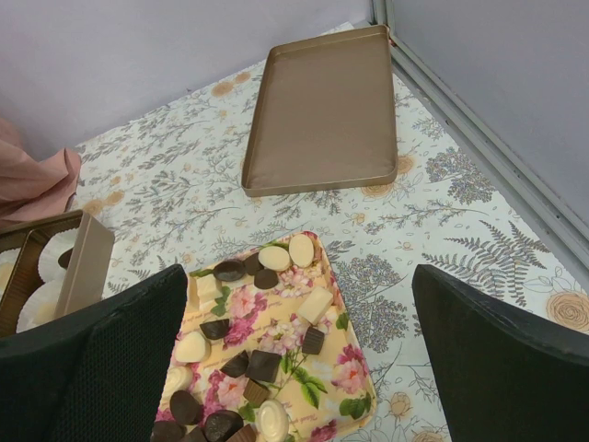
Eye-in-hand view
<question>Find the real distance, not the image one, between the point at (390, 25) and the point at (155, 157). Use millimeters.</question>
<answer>approximately 456 mm</answer>
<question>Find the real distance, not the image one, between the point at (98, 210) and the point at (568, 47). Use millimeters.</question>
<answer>approximately 614 mm</answer>
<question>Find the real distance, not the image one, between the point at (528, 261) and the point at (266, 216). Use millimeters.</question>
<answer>approximately 295 mm</answer>
